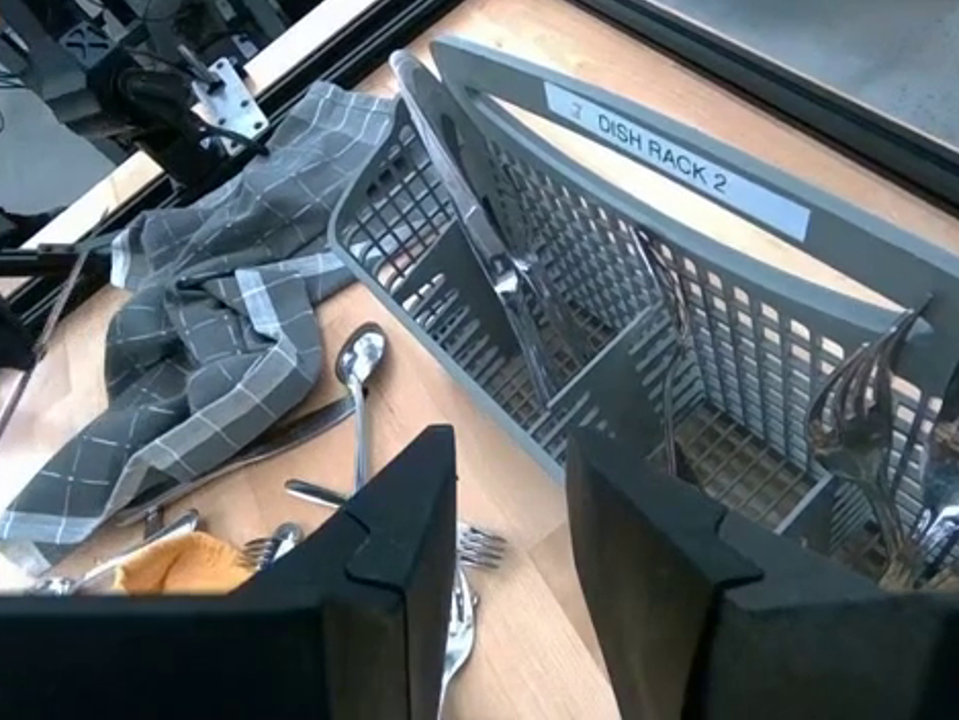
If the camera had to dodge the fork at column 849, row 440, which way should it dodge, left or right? Left.
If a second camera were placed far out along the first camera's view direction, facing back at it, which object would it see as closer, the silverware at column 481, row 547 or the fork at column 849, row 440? The silverware.
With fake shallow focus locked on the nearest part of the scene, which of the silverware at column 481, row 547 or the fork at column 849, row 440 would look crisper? The fork.
